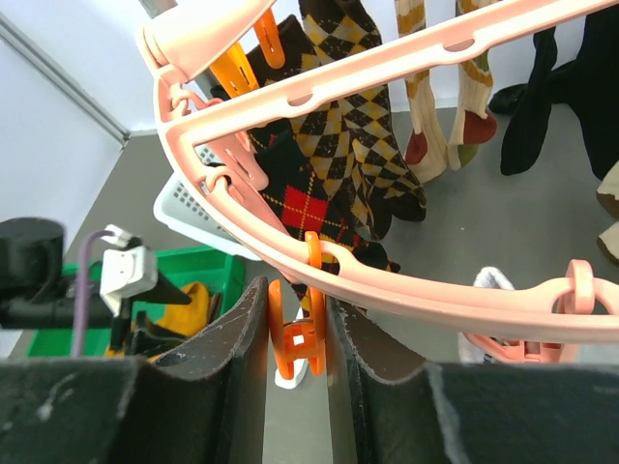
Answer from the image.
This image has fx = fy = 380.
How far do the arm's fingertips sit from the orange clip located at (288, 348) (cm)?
2.4 cm
